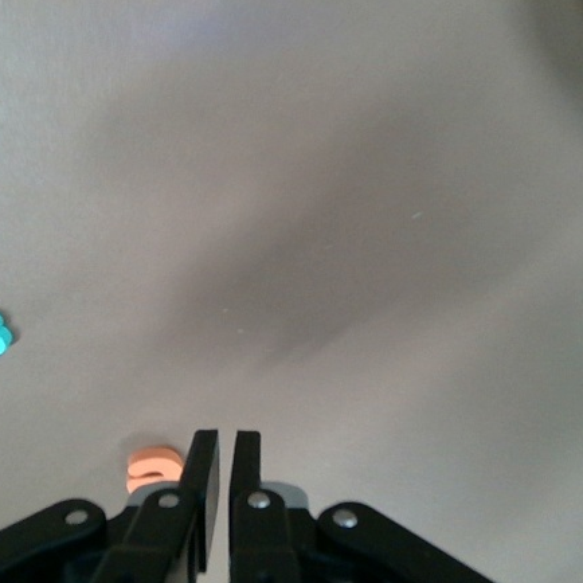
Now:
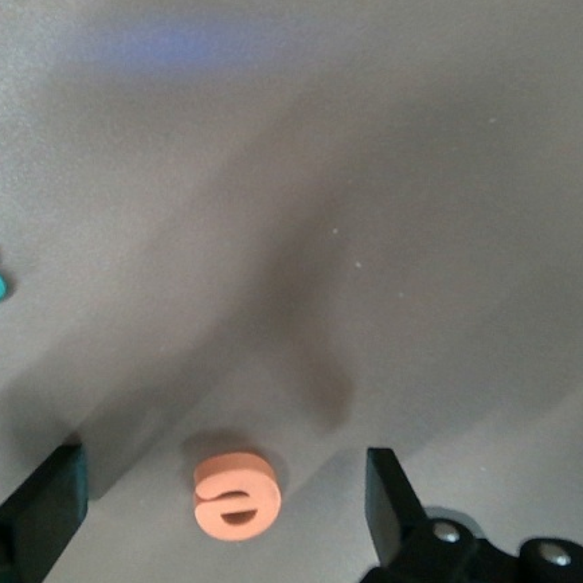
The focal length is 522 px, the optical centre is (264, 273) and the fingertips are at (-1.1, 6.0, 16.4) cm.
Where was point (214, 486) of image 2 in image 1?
[140, 468]
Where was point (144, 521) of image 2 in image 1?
[93, 491]
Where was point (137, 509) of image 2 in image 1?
[88, 483]
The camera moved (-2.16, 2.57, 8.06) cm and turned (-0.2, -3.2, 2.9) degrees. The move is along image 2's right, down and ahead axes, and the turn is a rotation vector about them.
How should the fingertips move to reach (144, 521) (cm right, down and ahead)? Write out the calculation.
Same point in image 1: (93, 491)
Lens distortion: small
Corrected for the turn = (93, 491) rotated by (0.2, 3.2, -2.9) degrees = (136, 493)
Parallax in y = 493 - 521 = -28 px
Pixels from centre = 493 - 273 = 220 px
Depth = (focal length * move down - pixels from centre * move ahead) / parallax = (522 * 2.57 - 220 * 8.06) / (-28) = (1341.54 - 1773.2) / (-28) = -431.66 / (-28) = 15.4 cm
Right of the camera = (x - centre x) * depth / focal length = (144 - 264) * 15.4 / 522 = -3.5 cm
Down from the camera = (y - centre y) * depth / focal length = (521 - 273) * 15.4 / 522 = 7.3 cm
From the fingertips = (right, down, depth) - fingertips = (-3.5, 7.3, 15.4) - (-1.1, 6.0, 16.4) = (-2.4, 1.3, -1.0) cm
Between the fingers? maybe
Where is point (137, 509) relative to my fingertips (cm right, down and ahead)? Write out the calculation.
Same point in image 1: (88, 483)
Lens distortion: small
Corrected for the turn = (88, 483) rotated by (0.2, 3.2, -2.9) degrees = (131, 485)
Parallax in y = 485 - 509 = -24 px
Pixels from centre = 485 - 273 = 212 px
Depth = (focal length * move down - pixels from centre * move ahead) / parallax = (522 * 2.57 - 212 * 8.06) / (-24) = (1341.54 - 1708.72) / (-24) = -367.18 / (-24) = 15.3 cm
Right of the camera = (x - centre x) * depth / focal length = (137 - 264) * 15.3 / 522 = -3.7 cm
Down from the camera = (y - centre y) * depth / focal length = (509 - 273) * 15.3 / 522 = 6.9 cm
From the fingertips = (right, down, depth) - fingertips = (-3.7, 6.9, 15.3) - (-1.1, 6.0, 16.4) = (-2.6, 0.9, -1.1) cm
Between the fingers? maybe
